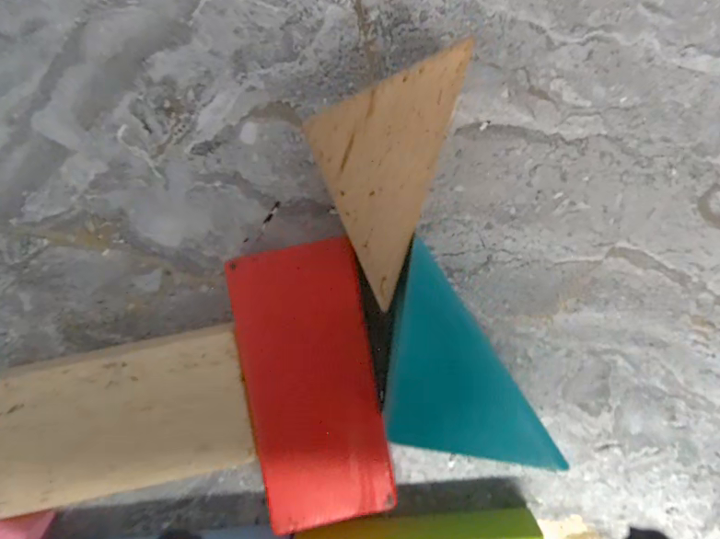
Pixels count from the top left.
The teal triangle seen at (457, 407) is how far from the red block seen at (296, 288)? Tell me briefly. Answer: Somewhere around 44 mm.
Looking at the picture, what's the actual width of the red block seen at (296, 288)? Answer in a sentence. Answer: I'd put it at 29 mm.
How far is the teal triangle seen at (457, 407) from where the picture was taken? Tell me briefly. Answer: Around 134 mm.
Sanity check: how long is the red block seen at (296, 288) really? Tell me briefly. Answer: Maybe 61 mm.
